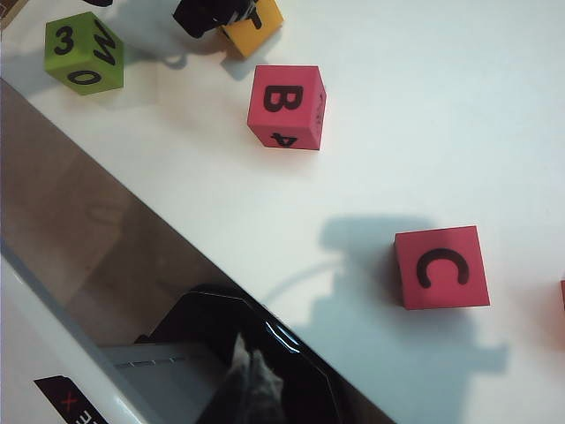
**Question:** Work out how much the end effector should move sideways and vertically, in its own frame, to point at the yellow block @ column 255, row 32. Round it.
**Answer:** Left 0.03 m / up 0.03 m.

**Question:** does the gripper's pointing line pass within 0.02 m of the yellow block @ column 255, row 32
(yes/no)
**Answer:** No.

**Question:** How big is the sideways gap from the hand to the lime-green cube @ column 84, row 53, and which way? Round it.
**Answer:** Left 0.18 m.

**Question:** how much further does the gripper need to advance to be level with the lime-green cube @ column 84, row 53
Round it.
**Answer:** Approx. 0.32 m.

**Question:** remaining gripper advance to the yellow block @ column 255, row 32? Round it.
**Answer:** Approx. 0.33 m.

